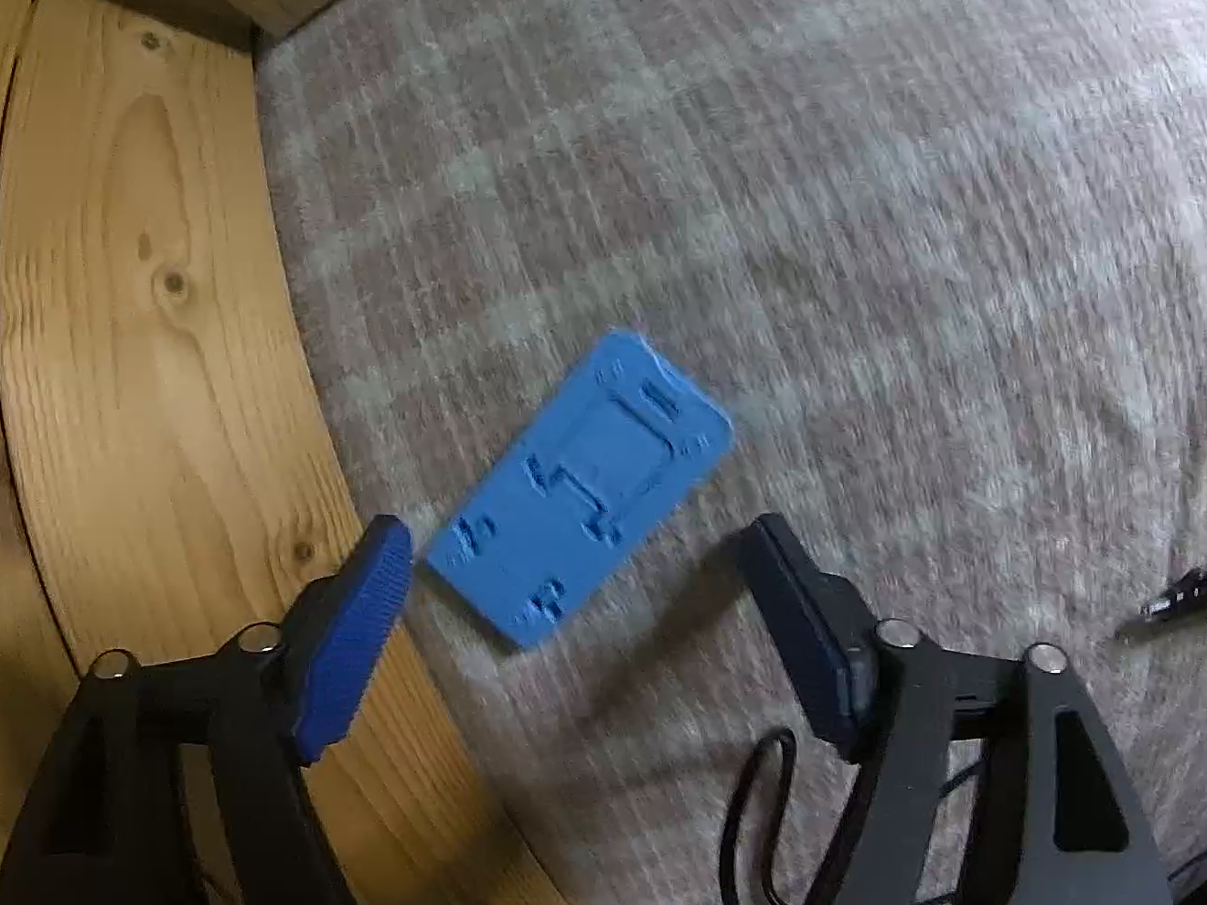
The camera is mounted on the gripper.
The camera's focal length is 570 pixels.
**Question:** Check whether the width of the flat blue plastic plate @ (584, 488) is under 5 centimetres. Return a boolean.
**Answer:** true

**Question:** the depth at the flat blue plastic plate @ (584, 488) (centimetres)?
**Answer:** 11.8 centimetres

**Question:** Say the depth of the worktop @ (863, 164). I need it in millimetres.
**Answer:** 103 millimetres

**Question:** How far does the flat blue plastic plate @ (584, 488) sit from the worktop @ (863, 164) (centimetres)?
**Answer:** 9.2 centimetres

